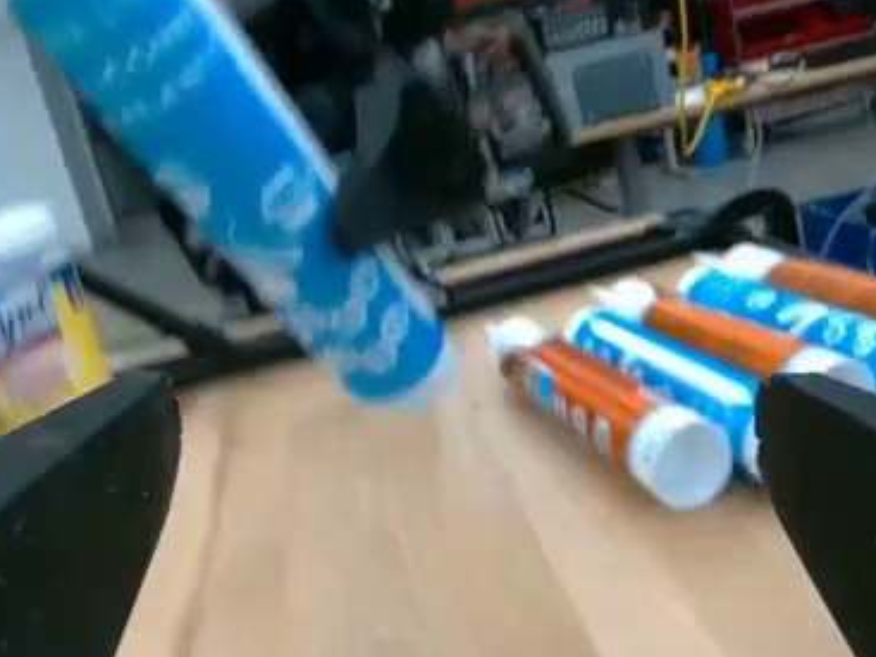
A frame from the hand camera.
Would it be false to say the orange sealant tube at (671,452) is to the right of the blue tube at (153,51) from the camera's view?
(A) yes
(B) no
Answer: B
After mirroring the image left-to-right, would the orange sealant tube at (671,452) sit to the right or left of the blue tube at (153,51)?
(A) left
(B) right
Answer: A
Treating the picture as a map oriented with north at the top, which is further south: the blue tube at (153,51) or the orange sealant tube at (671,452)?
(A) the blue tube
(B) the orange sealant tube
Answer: B
